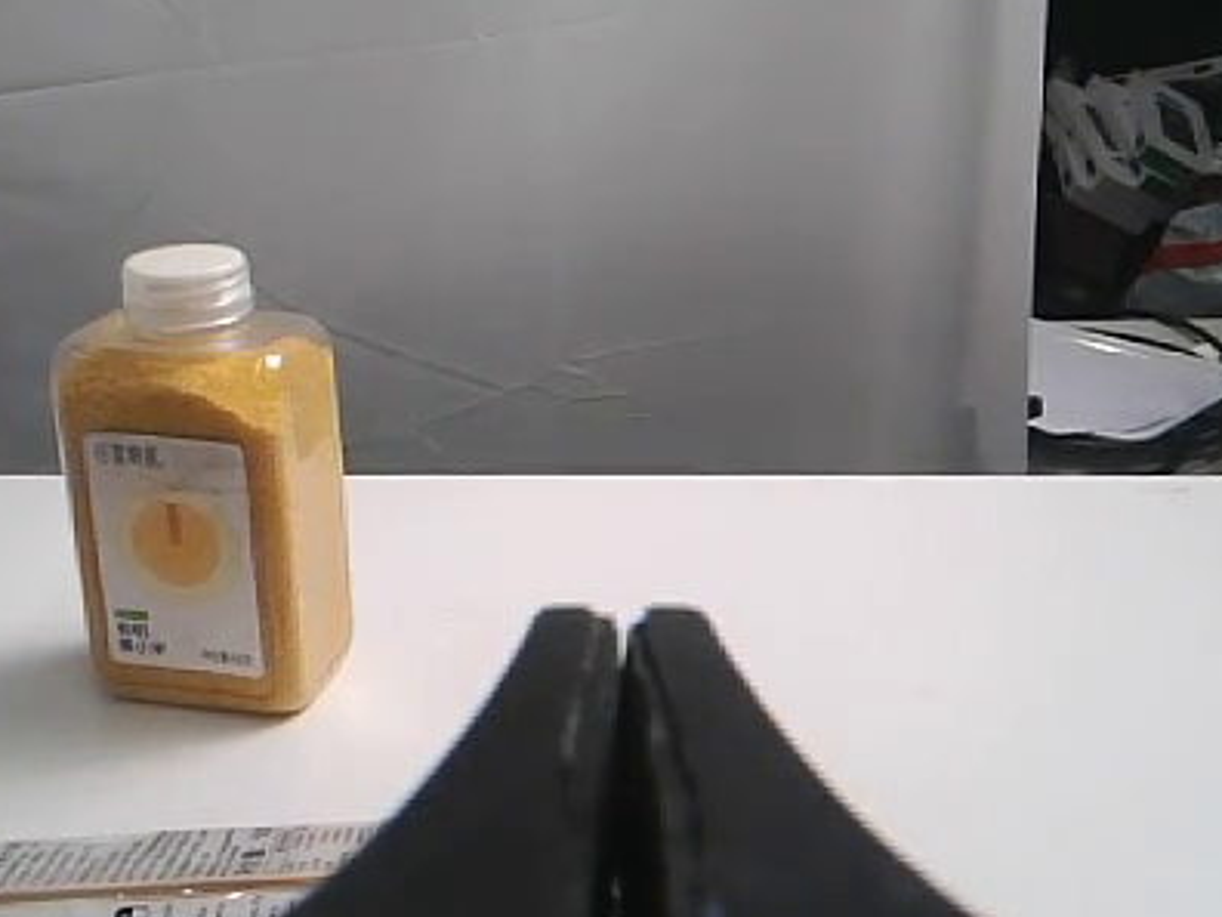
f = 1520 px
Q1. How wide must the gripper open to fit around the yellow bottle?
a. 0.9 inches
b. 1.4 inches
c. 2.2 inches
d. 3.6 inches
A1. d

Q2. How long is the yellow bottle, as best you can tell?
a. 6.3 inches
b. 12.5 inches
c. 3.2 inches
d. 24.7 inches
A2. a

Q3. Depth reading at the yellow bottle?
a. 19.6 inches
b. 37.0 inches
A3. a

